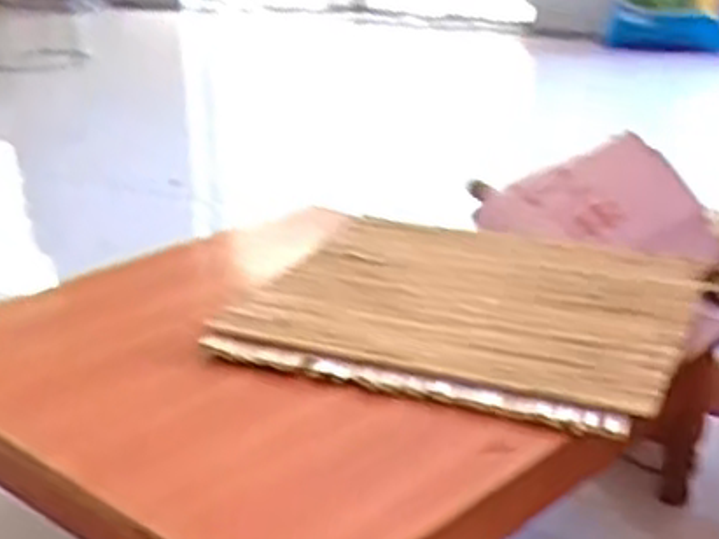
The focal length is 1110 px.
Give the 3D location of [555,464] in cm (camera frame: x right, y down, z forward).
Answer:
(17.6, 17.6, 99.0)

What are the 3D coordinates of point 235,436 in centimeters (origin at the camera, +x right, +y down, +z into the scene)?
(-11.0, 14.9, 98.4)

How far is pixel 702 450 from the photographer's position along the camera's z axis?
128.5cm

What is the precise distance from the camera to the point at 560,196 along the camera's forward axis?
1.71 m

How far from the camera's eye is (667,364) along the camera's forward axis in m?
1.08

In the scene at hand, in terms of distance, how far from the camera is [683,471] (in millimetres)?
1297

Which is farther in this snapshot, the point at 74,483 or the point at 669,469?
the point at 669,469

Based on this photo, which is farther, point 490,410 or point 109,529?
point 490,410

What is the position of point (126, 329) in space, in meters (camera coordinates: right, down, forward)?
(-0.232, 0.061, 1.114)

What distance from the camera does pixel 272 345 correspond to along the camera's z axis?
1.14 m

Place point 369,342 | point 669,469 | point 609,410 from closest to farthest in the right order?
point 609,410, point 369,342, point 669,469

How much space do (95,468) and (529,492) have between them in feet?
1.24

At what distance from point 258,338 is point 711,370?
0.49 m

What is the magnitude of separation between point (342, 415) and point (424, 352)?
119 mm

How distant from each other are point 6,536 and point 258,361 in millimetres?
417

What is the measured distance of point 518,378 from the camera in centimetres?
106.4

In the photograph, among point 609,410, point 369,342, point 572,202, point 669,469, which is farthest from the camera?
point 572,202

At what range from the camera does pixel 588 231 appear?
5.129ft

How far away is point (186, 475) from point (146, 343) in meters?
0.22

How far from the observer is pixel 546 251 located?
4.336ft

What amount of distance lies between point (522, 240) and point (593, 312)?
16.6cm

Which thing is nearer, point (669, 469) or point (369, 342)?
point (369, 342)

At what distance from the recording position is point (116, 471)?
36.83 inches
